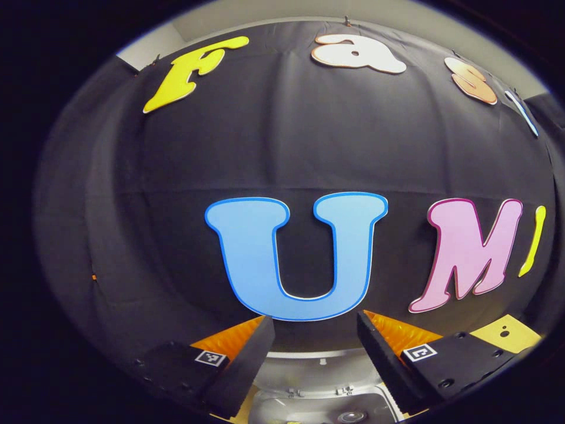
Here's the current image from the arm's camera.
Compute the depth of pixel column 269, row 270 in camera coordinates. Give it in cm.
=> Approx. 33.5 centimeters
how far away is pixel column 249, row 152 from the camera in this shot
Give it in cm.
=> Approx. 32.0 centimeters
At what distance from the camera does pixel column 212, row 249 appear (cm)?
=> Approx. 35.3 centimeters
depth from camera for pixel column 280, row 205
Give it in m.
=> Approx. 0.317 meters
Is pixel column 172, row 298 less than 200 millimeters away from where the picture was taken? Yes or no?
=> No
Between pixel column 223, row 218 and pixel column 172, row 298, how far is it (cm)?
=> Approx. 35.5 centimeters
